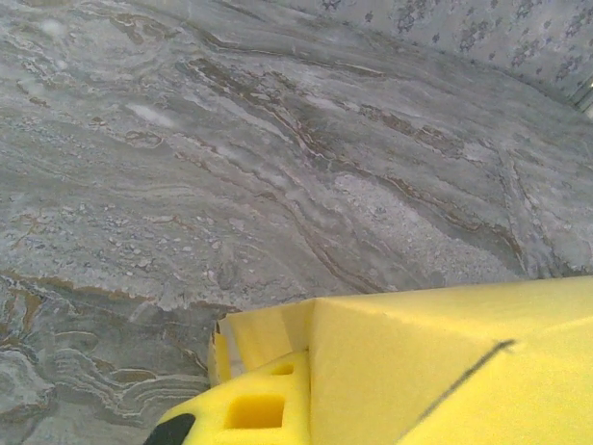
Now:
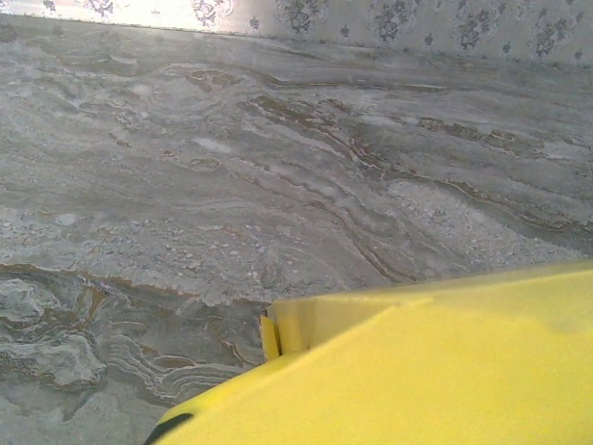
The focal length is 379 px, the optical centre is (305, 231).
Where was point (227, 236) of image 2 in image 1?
[178, 229]
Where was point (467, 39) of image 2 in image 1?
[403, 23]
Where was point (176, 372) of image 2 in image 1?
[137, 386]
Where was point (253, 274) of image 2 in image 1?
[209, 273]
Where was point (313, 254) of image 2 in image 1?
[267, 252]
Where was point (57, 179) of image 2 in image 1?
out of view
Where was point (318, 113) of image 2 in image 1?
[263, 87]
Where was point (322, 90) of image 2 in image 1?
[265, 59]
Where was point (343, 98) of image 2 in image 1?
[287, 73]
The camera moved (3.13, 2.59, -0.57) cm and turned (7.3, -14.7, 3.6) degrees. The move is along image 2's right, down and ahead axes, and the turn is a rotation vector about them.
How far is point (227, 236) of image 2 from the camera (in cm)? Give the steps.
In image 1: (178, 229)
Lens distortion: small
Corrected for the turn = (178, 229) rotated by (-7.3, 14.7, -3.6) degrees = (281, 281)
Parallax in x = 281 - 227 = 54 px
Pixels from centre = 281 - 305 = -24 px
Depth = (focal length · move right - pixels from centre · move ahead) / parallax = (379 · 3.13 - (-24) · (-0.57)) / 54 = (1186.27 - 13.68) / 54 = 1172.59 / 54 = 21.7 cm
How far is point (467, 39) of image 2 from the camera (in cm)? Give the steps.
In image 1: (403, 23)
Lens distortion: small
Corrected for the turn = (403, 23) rotated by (-7.3, 14.7, -3.6) degrees = (493, 56)
Parallax in x = 493 - 467 = 26 px
Pixels from centre = 493 - 305 = 188 px
Depth = (focal length · move right - pixels from centre · move ahead) / parallax = (379 · 3.13 - 188 · (-0.57)) / 26 = (1186.27 - (-107.16)) / 26 = 1293.43 / 26 = 49.7 cm
